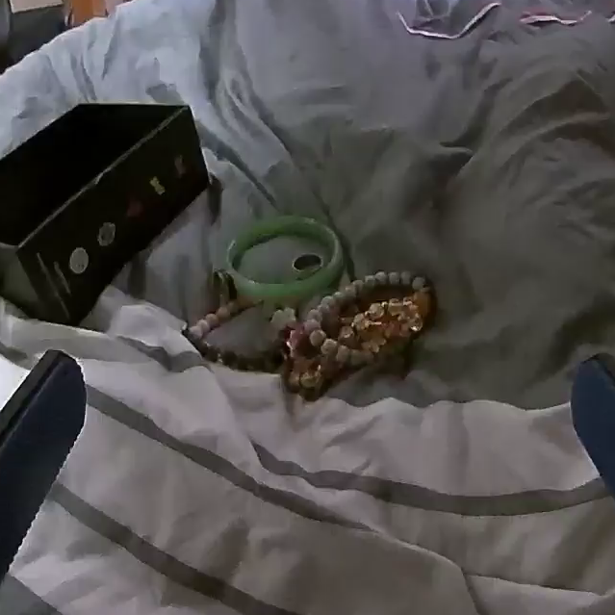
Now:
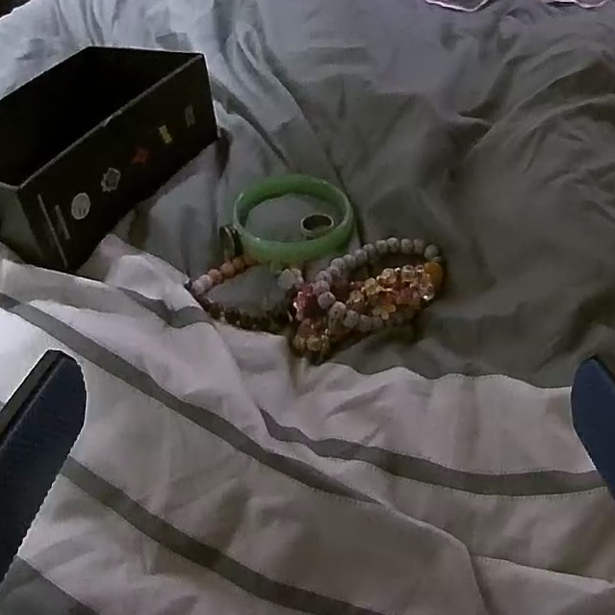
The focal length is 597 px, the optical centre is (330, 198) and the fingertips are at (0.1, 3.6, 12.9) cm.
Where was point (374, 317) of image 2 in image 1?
[365, 350]
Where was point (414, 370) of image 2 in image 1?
[404, 399]
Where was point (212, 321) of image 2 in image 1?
[208, 365]
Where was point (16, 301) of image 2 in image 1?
[23, 354]
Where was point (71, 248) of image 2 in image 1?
[72, 301]
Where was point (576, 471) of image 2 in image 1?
[562, 488]
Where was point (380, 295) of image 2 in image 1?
[370, 329]
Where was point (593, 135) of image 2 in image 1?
[571, 154]
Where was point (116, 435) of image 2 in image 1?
[122, 477]
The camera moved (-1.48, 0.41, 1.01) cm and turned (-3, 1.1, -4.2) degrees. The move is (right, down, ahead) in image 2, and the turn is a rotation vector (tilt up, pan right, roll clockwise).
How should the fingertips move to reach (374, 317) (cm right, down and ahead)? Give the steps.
In image 1: (365, 350)
Lens distortion: small
Corrected for the turn = (365, 350) rotated by (3, -1.1, 4.2) degrees = (343, 319)
Shift in x = 343 - 374 = -31 px
Pixels from centre = 343 - 330 = 13 px
Depth = (focal length * move right - pixels from centre * move ahead) / shift = (597 * (-1.48) - 13 * 1.01) / (-31) = (-883.56 - 13.13) / (-31) = -896.69 / (-31) = 28.9 cm
Right of the camera = (x - centre x) * depth / focal length = (374 - 330) * 28.9 / 597 = 2.1 cm
Down from the camera = (y - centre y) * depth / focal length = (317 - 198) * 28.9 / 597 = 5.8 cm
From the fingertips = (right, down, depth) - fingertips = (2.1, 5.8, 28.9) - (0.1, 3.6, 12.9) = (2.0, 2.2, 16.0) cm
Between the fingers? no
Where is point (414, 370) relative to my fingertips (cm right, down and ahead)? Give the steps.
In image 1: (404, 399)
Lens distortion: small
Corrected for the turn = (404, 399) rotated by (3, -1.1, 4.2) degrees = (378, 369)
Shift in x = 378 - 414 = -36 px
Pixels from centre = 378 - 330 = 48 px
Depth = (focal length * move right - pixels from centre * move ahead) / shift = (597 * (-1.48) - 48 * 1.01) / (-36) = (-883.56 - 48.48) / (-36) = -932.04 / (-36) = 25.9 cm
Right of the camera ≈ 3.8 cm
Down from the camera ≈ 7.7 cm
From the fingertips = (right, down, depth) - fingertips = (3.8, 7.7, 25.9) - (0.1, 3.6, 12.9) = (3.7, 4.1, 13.0) cm
Between the fingers? no
